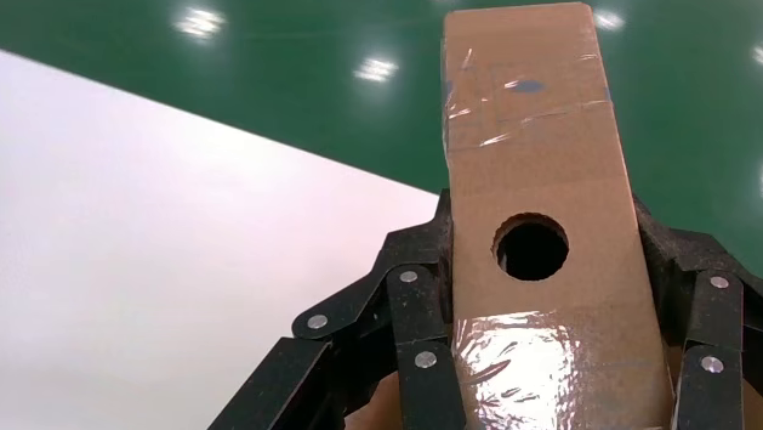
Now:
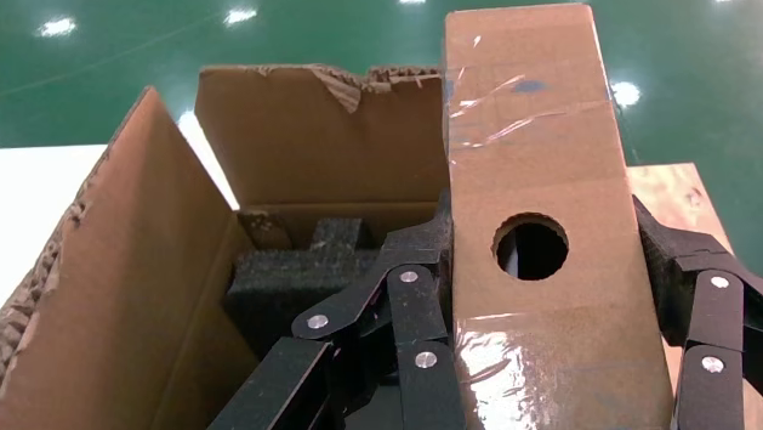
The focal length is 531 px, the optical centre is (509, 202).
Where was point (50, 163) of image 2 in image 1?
[328, 177]
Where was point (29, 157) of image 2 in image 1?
[316, 166]
